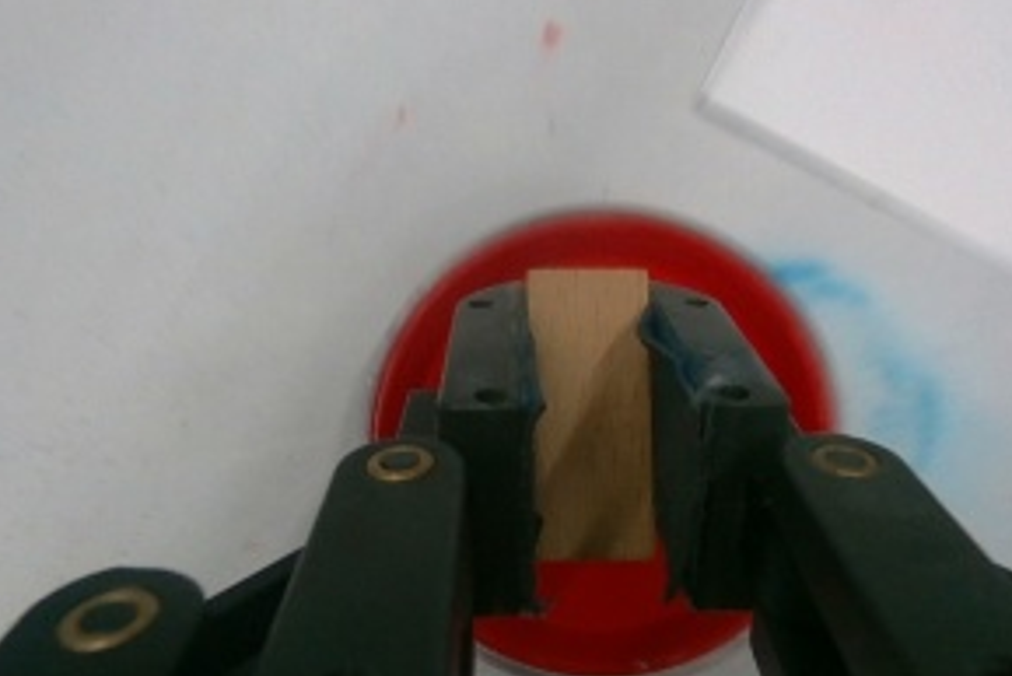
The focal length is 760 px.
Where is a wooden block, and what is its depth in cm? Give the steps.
Pixel: (586, 302)
Edges: (586, 269), (595, 560)
Span in the image = sqrt((595 - 586)^2 + (560 - 269)^2) = 291 px
Physical span: about 3.9 cm
Distance = focal length * physical span / span in the image = 760 * 3.9 / 291 = 10.2 cm
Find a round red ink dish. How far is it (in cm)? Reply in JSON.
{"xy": [611, 635], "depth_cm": 12.0}
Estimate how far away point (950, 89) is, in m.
0.143
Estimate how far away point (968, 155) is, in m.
0.141
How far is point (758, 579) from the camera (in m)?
0.084
